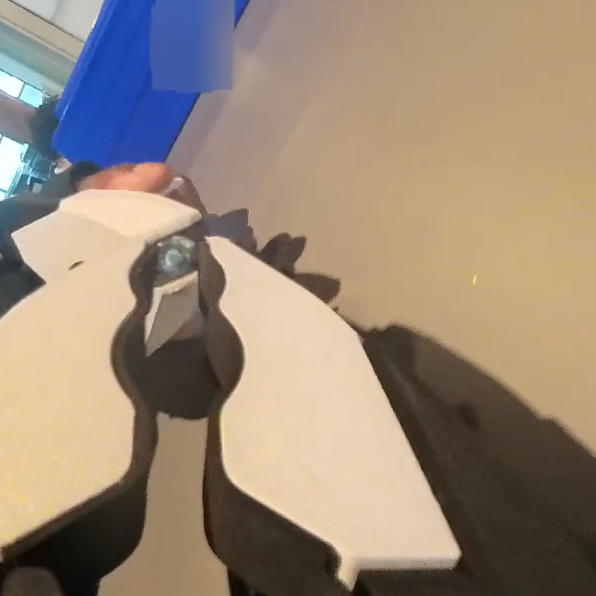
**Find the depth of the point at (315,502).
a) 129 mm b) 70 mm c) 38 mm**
b

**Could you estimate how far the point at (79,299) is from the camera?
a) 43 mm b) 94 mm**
b

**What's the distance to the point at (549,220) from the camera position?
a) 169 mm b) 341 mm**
a

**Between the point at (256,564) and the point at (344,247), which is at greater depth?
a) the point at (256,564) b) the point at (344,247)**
b

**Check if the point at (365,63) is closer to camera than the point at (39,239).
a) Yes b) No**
b

